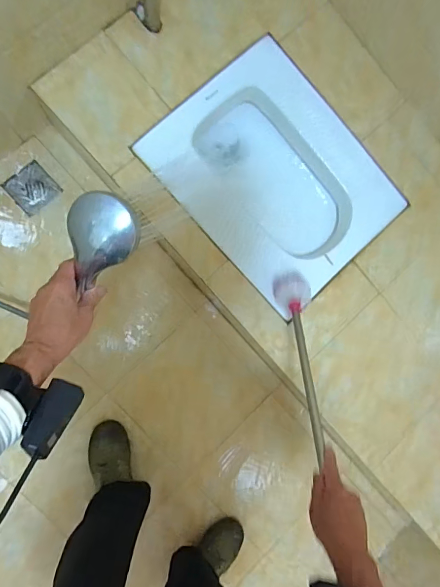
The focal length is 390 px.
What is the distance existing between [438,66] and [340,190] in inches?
12.54

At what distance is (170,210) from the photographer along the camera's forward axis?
83.9cm

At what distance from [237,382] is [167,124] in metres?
0.645

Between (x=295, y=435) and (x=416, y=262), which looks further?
(x=295, y=435)

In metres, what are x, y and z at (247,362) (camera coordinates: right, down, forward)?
(0.074, 0.185, 1.040)

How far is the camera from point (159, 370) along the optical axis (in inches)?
39.24

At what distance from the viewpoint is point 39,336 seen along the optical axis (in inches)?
16.28

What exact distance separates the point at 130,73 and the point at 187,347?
0.644 metres

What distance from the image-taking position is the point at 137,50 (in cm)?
84.4

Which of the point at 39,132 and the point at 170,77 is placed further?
the point at 39,132

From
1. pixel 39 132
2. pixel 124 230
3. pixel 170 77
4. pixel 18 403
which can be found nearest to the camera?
pixel 18 403

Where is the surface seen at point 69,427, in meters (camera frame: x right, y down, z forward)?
(-0.368, 0.329, 0.955)

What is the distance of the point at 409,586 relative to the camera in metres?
1.032

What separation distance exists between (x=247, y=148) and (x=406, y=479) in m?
0.927

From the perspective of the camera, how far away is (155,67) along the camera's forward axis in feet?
2.804

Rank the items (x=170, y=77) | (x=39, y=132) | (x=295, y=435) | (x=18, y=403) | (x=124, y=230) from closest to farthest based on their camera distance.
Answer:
(x=18, y=403) → (x=124, y=230) → (x=170, y=77) → (x=39, y=132) → (x=295, y=435)

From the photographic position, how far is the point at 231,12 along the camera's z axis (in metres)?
0.870

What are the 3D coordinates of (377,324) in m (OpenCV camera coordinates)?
(0.372, 0.074, 0.923)

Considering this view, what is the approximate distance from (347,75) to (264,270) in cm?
50.9

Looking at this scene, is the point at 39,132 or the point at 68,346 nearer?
the point at 68,346

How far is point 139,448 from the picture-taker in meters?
0.974

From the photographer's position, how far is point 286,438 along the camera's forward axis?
1.061 m

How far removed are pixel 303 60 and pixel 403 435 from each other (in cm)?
93.4
